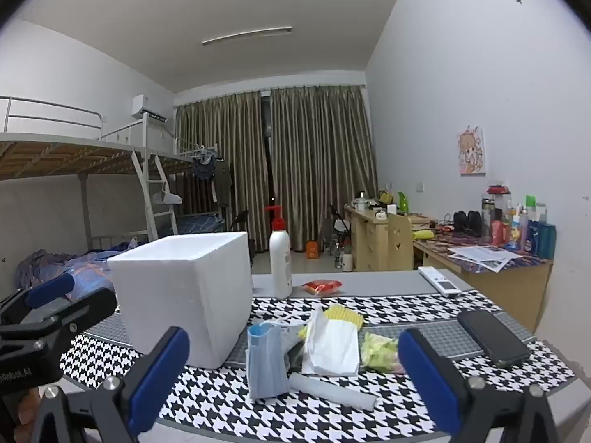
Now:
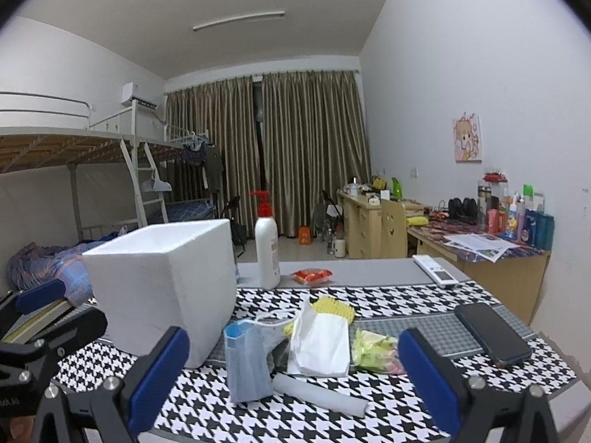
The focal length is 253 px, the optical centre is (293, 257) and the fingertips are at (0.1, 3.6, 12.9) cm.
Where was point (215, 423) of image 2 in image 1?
[235, 417]
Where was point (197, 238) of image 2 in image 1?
[219, 248]
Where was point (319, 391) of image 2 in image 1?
[332, 389]
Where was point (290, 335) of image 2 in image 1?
[304, 338]
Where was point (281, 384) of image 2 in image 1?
[297, 382]
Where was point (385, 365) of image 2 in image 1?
[392, 365]
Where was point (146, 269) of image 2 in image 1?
[172, 276]
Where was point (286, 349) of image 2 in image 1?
[301, 351]
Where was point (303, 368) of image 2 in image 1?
[316, 368]
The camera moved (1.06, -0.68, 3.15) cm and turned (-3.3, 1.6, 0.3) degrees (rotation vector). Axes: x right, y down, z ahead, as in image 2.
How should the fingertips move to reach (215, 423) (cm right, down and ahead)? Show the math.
Same point in image 1: (235, 417)
Lens distortion: too large to triangulate
Depth ≈ 21.1 cm
Right of the camera ≈ -8.1 cm
Down from the camera ≈ 17.3 cm
From the fingertips = (right, down, depth) - fingertips = (-8.1, 17.3, 21.1) - (0.1, 3.6, 12.9) = (-8.2, 13.7, 8.2) cm
Between the fingers? no
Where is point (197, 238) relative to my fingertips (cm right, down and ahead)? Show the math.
Same point in image 1: (219, 248)
Lens distortion: too large to triangulate
Depth ≈ 29.3 cm
Right of the camera ≈ -11.8 cm
Down from the camera ≈ -2.3 cm
From the fingertips = (right, down, depth) - fingertips = (-11.8, -2.3, 29.3) - (0.1, 3.6, 12.9) = (-11.9, -5.9, 16.4) cm
Between the fingers? no
